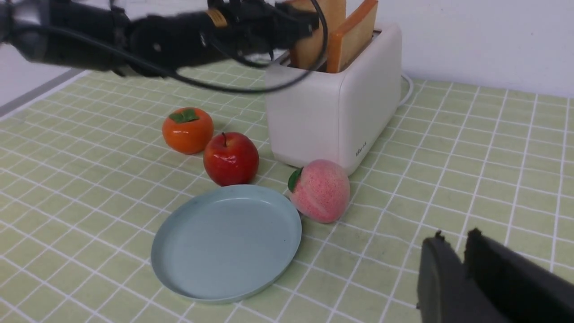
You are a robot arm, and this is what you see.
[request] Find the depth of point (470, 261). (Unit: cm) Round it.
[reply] 10 centimetres
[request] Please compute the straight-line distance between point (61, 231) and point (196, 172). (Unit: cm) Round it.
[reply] 21 centimetres
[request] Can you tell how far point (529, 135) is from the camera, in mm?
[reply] 619 millimetres
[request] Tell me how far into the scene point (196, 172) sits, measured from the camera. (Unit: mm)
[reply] 654 millimetres
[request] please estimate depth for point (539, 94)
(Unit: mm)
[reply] 704 millimetres
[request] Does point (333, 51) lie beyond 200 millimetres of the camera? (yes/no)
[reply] yes
